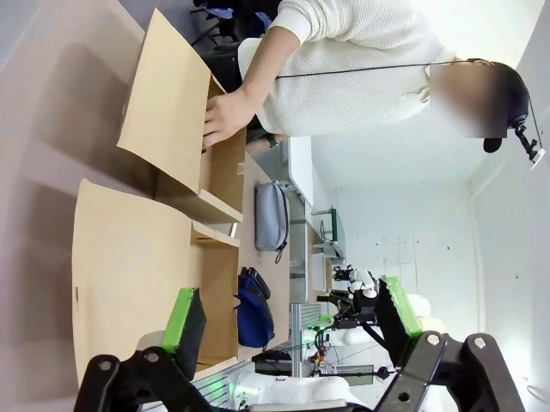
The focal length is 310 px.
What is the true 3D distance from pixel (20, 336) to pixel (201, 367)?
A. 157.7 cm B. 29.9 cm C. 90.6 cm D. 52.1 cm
B
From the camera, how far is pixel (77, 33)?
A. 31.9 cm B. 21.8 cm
A
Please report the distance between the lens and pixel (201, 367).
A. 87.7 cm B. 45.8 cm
B
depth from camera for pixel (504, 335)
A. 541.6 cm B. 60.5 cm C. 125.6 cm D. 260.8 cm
D
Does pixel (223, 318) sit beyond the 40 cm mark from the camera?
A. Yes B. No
A
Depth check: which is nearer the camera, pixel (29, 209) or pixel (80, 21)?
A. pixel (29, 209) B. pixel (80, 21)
A
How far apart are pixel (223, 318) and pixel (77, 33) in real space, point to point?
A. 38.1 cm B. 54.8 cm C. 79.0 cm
B
